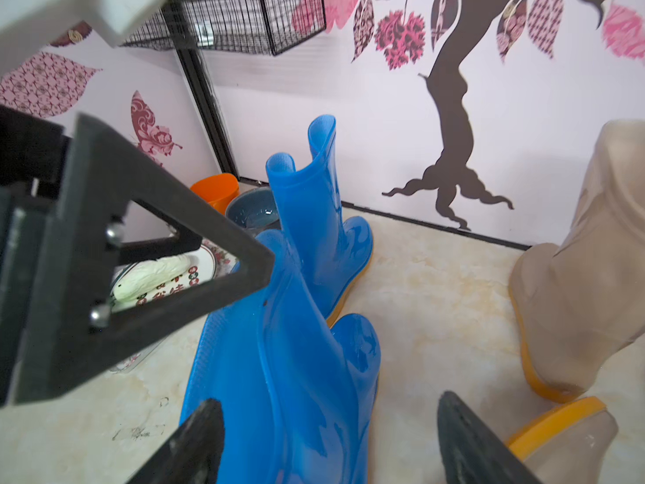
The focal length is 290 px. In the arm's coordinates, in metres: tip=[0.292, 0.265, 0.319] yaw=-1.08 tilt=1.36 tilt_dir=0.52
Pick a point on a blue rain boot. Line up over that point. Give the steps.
Blue rain boot: at (333, 246)
Going straight down, the gripper lands: below the picture
Error right in the picture ≈ -0.019 m
Error up in the picture ≈ 0.263 m
Picture right, in the arm's axes = (cos(yaw), sin(yaw)) = (cos(-1.08), sin(-1.08)) = (0.471, -0.882)
Picture up, in the arm's axes = (-sin(yaw), cos(yaw)) = (0.882, 0.471)
Move = error right · picture right + error up · picture up = -0.019 · (0.471, -0.882) + 0.263 · (0.882, 0.471) = (0.223, 0.141) m
Goal = tip + move = (0.292, 0.265) + (0.223, 0.141) = (0.515, 0.406) m
Distance to move = √(0.223² + 0.141²) = 0.264 m
Already lined up (within 0.02 m)? 0.264 ≥ 0.02, so no
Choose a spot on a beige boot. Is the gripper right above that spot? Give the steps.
Beige boot: at (593, 290)
Going straight down, the gripper lands: below the picture
Error right in the picture ≈ 0.212 m
Error up in the picture ≈ 0.136 m
Picture right, in the arm's axes = (cos(yaw), sin(yaw)) = (cos(-1.08), sin(-1.08)) = (0.471, -0.882)
Picture up, in the arm's axes = (-sin(yaw), cos(yaw)) = (0.882, 0.471)
Move = error right · picture right + error up · picture up = 0.212 · (0.471, -0.882) + 0.136 · (0.882, 0.471) = (0.220, -0.123) m
Goal = tip + move = (0.292, 0.265) + (0.220, -0.123) = (0.512, 0.142) m
Distance to move = √(0.220² + (-0.123)²) = 0.252 m
Lined up (within 0.02 m)? 0.252 ≥ 0.02, so no
